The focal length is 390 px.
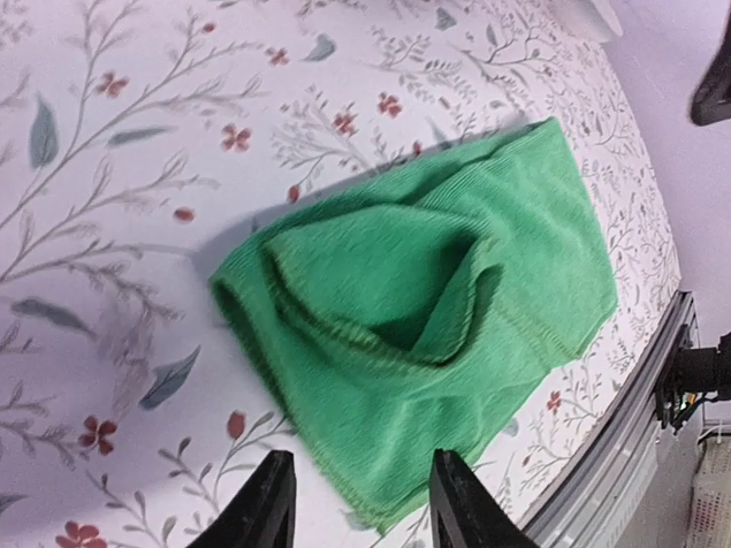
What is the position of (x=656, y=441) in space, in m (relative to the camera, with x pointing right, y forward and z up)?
(0.363, 0.366, -0.209)

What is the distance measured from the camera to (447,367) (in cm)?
13.9

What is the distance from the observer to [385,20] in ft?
0.72

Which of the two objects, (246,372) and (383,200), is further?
(383,200)

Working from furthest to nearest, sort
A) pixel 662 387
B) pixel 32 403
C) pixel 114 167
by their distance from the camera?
pixel 662 387 > pixel 114 167 > pixel 32 403

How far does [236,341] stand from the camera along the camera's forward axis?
146 mm

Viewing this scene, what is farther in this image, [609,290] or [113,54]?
[609,290]

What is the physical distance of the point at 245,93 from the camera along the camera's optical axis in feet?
0.53

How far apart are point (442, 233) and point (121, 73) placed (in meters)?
0.16

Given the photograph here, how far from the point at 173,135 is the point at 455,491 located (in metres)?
0.16

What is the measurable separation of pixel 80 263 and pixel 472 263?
15.3 centimetres

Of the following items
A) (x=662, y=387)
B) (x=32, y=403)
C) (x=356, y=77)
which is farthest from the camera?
(x=662, y=387)

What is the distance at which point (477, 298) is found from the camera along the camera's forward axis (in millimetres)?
151

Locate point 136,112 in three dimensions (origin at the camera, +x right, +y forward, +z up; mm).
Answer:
(-95, 134, 67)

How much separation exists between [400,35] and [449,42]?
50mm

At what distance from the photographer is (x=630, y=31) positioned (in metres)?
0.49

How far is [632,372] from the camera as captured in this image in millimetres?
339

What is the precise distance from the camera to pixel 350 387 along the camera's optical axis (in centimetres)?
15.7

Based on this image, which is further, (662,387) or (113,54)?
(662,387)

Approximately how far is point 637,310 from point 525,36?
31.6 centimetres

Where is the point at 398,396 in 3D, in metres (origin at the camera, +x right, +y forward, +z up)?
(0.014, 0.159, -0.051)

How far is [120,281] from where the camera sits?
0.12 meters

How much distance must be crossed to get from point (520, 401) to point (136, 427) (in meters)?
0.21
